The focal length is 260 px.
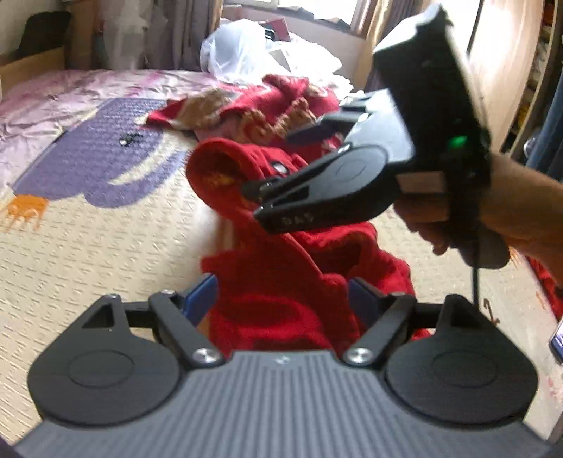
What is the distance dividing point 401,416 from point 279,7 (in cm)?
215.8

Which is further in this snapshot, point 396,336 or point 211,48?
point 211,48

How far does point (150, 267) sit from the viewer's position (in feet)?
0.801

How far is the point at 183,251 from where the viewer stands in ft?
0.898

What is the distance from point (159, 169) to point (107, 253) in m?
0.179

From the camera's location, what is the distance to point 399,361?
0.054 m

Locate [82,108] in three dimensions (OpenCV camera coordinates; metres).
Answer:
(-0.574, -0.316, 0.537)

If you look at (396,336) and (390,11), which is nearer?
(396,336)

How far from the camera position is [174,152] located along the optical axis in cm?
42.3

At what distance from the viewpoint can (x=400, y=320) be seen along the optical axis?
76 mm

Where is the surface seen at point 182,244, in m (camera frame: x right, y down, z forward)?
(-0.113, 0.029, 0.280)

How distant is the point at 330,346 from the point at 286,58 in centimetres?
134.3

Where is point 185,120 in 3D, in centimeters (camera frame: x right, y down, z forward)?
(-20.0, -20.3, 48.9)

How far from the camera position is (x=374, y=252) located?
0.813 feet

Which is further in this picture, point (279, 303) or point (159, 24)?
point (159, 24)

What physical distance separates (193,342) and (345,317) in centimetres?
16.8

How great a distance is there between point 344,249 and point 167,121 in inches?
17.54

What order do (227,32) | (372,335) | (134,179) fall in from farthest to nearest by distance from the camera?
(227,32) > (134,179) > (372,335)

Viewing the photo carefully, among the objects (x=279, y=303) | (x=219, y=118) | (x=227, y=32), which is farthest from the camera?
(x=227, y=32)

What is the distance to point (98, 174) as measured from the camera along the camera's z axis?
1.074 feet

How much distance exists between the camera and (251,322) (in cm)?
20.2

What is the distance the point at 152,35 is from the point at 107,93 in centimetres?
74.1

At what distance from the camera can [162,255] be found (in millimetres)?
260
